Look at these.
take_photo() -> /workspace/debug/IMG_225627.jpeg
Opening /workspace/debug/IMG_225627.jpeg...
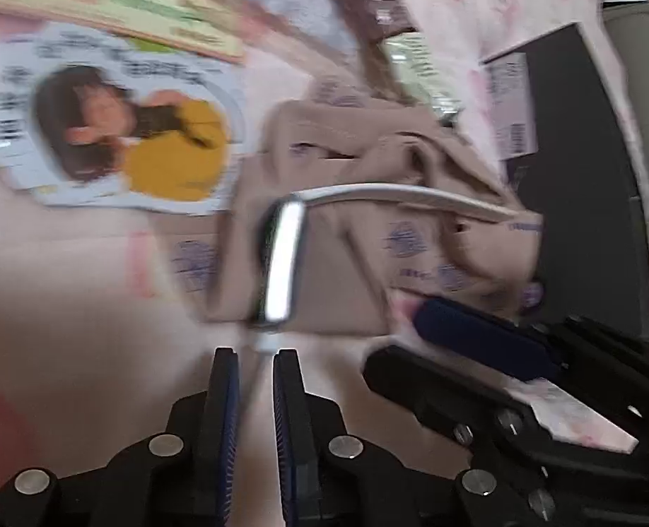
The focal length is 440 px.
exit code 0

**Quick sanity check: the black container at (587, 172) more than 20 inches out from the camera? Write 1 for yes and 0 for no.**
0

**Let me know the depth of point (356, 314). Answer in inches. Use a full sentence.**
From the look of it, point (356, 314) is 6.3 inches from the camera.

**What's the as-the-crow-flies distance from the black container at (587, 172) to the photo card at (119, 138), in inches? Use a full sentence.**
Going straight from the black container at (587, 172) to the photo card at (119, 138) covers 9.9 inches.

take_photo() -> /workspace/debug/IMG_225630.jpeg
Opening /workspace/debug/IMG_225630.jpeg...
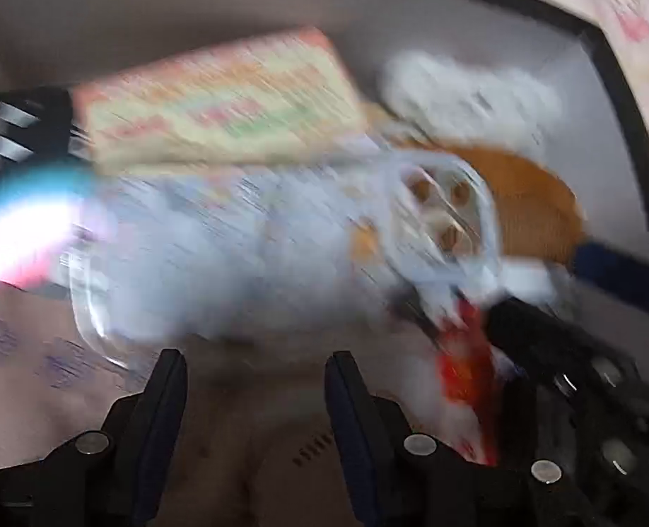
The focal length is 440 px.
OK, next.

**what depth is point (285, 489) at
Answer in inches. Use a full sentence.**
From where the picture was taken, point (285, 489) is about 4.5 inches away.

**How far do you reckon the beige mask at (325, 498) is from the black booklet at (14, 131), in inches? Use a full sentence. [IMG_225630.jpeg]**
Between the beige mask at (325, 498) and the black booklet at (14, 131), the distance is 6.5 inches.

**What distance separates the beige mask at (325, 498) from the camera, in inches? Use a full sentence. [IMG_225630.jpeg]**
Along the camera's viewing axis, the beige mask at (325, 498) is 4.6 inches out.

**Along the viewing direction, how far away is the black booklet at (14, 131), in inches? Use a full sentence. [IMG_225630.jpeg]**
Looking through the camera, the black booklet at (14, 131) is about 4.9 inches away.

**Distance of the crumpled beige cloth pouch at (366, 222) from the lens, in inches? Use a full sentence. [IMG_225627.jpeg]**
The distance from the camera to the crumpled beige cloth pouch at (366, 222) is 6.6 inches.

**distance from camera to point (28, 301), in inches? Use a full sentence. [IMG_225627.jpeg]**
Point (28, 301) sits 3.5 inches from the camera.

